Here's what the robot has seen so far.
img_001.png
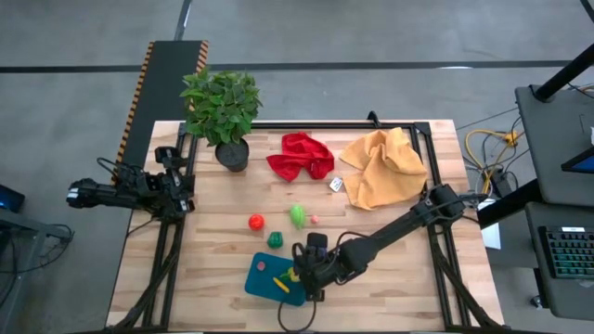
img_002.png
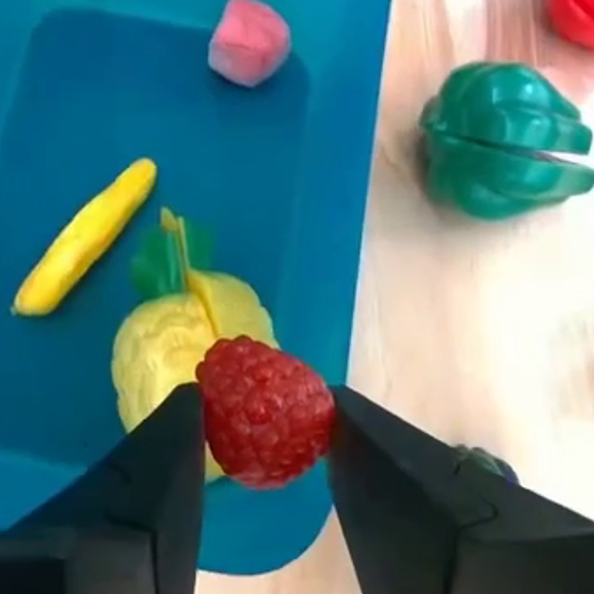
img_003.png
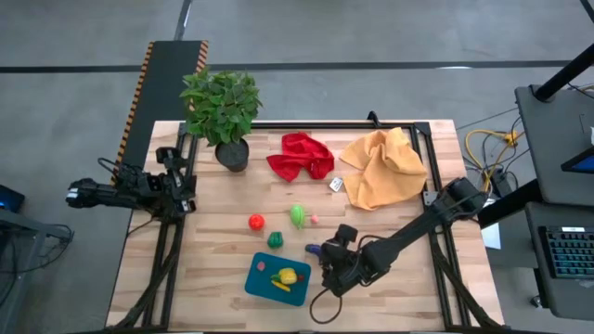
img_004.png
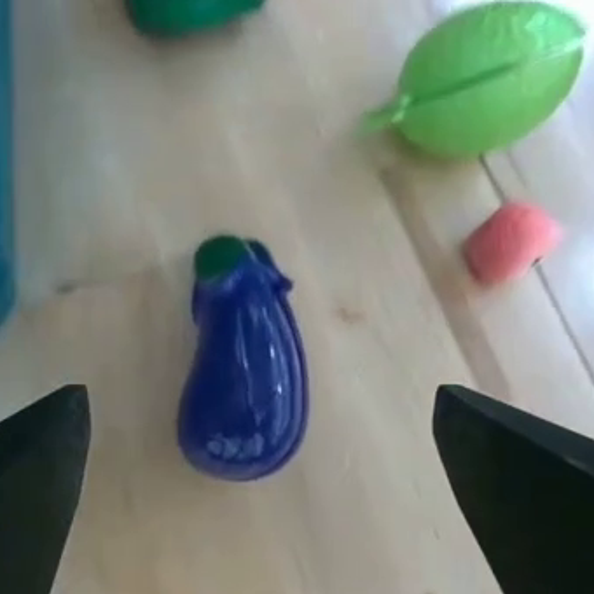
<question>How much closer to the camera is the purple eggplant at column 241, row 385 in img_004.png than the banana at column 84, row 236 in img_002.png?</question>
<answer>3.1 cm</answer>
